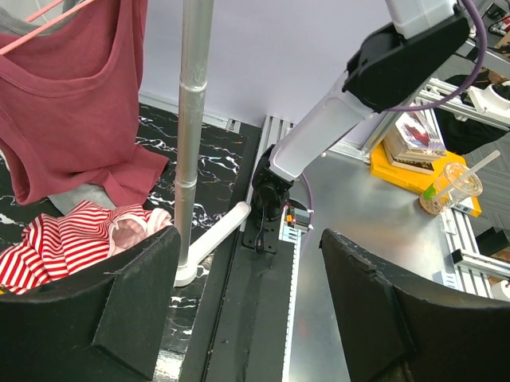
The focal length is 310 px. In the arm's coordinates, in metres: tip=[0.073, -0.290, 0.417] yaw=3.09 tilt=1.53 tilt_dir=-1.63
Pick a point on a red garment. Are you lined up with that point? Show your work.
Red garment: pixel (69, 83)
Going straight down, the gripper lands at: (186, 368)
Offset right in the image: about -0.195 m
Offset up in the image: about 0.246 m
Image right, in the arm's axes = (cos(yaw), sin(yaw)) = (cos(3.09), sin(3.09)) = (-0.999, 0.052)
Image up, in the arm's axes = (-sin(yaw), cos(yaw)) = (-0.052, -0.999)
Move = offset right * image right + offset up * image up = -0.195 * (-0.999, 0.052) + 0.246 * (-0.052, -0.999) = (0.182, -0.256) m
Goal = tip + move = (0.073, -0.290) + (0.182, -0.256) = (0.255, -0.546) m
Length of the move = sqrt(0.182^2 + (-0.256)^2) = 0.314 m
Lined up (within 0.02 m)? 0.314 >= 0.02, so no
